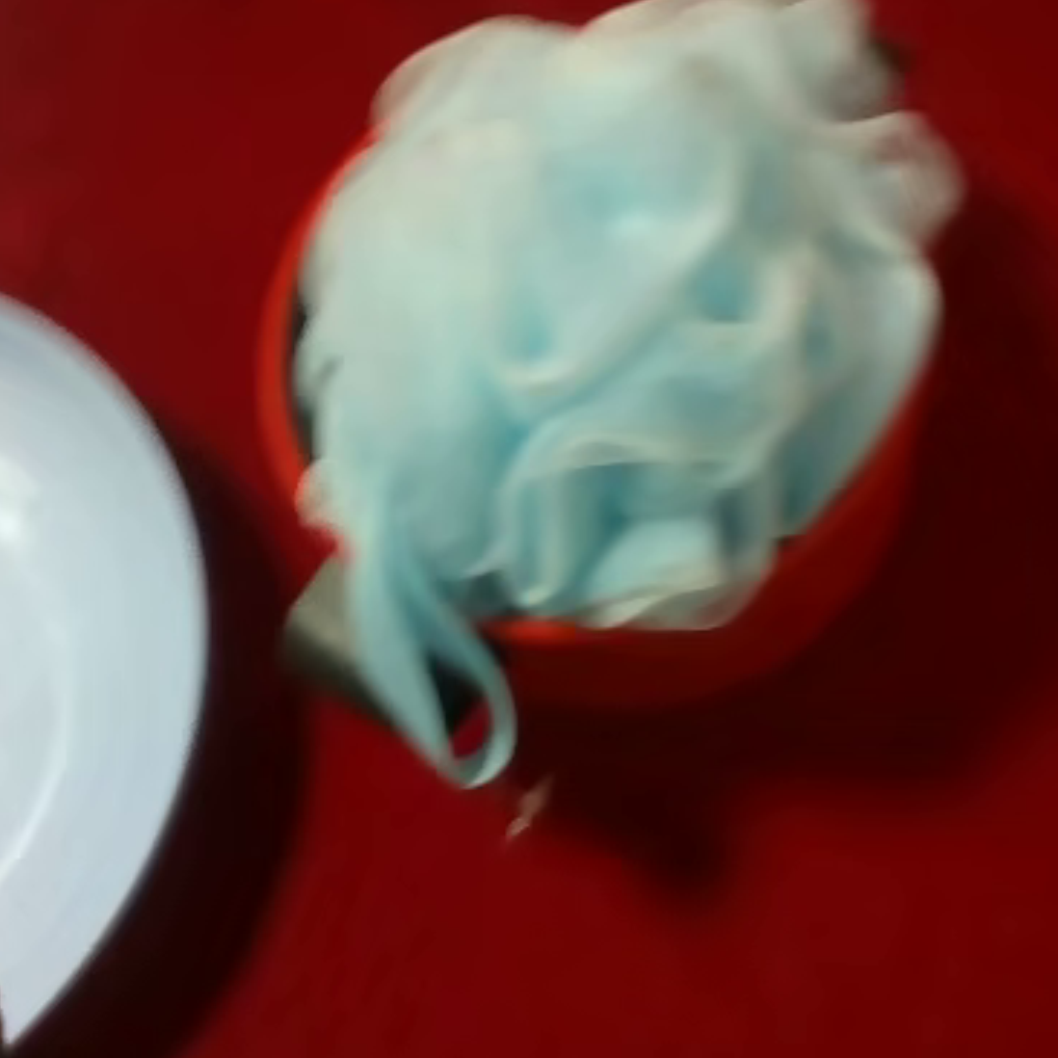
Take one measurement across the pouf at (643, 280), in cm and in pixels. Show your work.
Physical size ≈ 14.0 cm
Endpoints: (320, 513), (879, 112)
Size in pixels = √((879 − 320)² + (513 − 112)²) = 688 px
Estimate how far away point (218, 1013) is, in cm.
41.1
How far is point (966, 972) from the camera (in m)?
0.384
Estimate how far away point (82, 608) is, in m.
0.439
